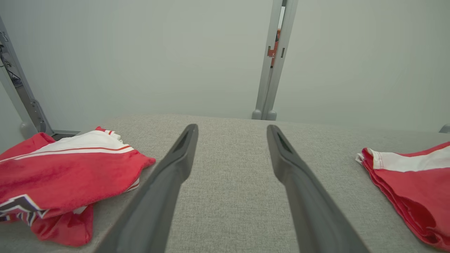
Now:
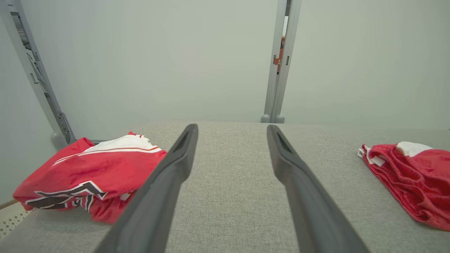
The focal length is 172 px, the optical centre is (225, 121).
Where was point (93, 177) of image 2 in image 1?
[30, 189]
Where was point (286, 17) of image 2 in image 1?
[282, 8]
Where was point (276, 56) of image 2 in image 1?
[271, 47]
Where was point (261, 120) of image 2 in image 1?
[252, 116]
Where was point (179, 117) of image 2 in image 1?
[165, 109]
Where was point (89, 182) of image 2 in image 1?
[23, 196]
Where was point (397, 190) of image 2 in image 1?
[400, 205]
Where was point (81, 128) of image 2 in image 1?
[57, 118]
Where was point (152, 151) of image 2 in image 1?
[121, 151]
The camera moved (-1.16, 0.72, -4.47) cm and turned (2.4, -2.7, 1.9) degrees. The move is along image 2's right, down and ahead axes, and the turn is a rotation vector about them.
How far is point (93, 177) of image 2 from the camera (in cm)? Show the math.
Match in image 1: (30, 189)
Lens distortion: too large to triangulate
Estimated depth: about 18.6 cm
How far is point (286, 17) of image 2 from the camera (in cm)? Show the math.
Match in image 1: (282, 8)
Lens distortion: small
Corrected for the turn = (282, 8) rotated by (-2.4, 2.7, -1.9) degrees = (286, 14)
Disparity in y = 14 - 17 = -3 px, too small to triangulate
Estimated depth: about 61.9 cm
